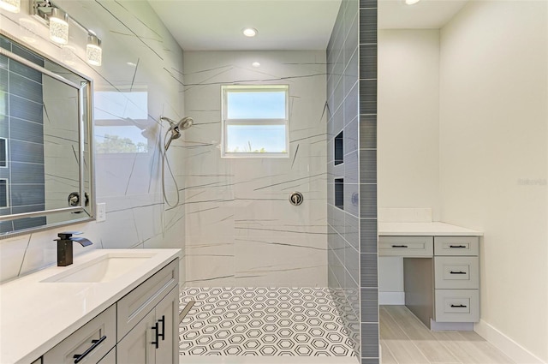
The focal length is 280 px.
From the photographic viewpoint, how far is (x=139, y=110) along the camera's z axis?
7.40 feet

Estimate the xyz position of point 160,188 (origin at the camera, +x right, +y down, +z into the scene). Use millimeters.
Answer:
(-1080, 65, 2631)

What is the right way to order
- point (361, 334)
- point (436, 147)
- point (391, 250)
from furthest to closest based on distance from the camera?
1. point (436, 147)
2. point (391, 250)
3. point (361, 334)

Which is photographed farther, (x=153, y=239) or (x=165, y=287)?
(x=153, y=239)

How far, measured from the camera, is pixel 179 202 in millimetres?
3146

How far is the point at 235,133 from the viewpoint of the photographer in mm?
3373

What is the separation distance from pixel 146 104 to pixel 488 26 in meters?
2.90

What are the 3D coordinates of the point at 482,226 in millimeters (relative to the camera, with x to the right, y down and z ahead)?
(1753, 374, 2322)

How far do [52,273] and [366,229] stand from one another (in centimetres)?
169

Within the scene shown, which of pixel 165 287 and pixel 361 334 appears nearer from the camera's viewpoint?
pixel 165 287

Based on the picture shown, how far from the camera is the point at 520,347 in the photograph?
1.94 metres

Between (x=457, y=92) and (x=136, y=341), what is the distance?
10.2 ft

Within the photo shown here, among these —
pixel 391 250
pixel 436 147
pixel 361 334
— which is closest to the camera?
pixel 361 334

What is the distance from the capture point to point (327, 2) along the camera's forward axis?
2.42m

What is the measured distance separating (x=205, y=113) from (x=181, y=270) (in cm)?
185

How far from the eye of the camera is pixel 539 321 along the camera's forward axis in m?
1.81

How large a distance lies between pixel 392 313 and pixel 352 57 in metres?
2.40

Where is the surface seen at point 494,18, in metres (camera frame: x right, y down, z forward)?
(1.74, -1.29, 2.18)

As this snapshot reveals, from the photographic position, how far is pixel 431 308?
237cm

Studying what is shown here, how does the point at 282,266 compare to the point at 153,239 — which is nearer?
the point at 153,239

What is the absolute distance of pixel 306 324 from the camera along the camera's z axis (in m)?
2.43

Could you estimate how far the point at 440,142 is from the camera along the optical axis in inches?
112

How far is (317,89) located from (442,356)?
2.78m
